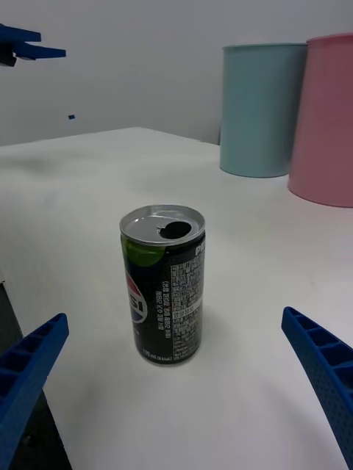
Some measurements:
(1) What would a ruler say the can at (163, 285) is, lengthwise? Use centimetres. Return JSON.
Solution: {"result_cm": 11.2}
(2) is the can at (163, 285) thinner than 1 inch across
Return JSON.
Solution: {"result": false}
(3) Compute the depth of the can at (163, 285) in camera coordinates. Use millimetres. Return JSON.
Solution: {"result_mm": 168}
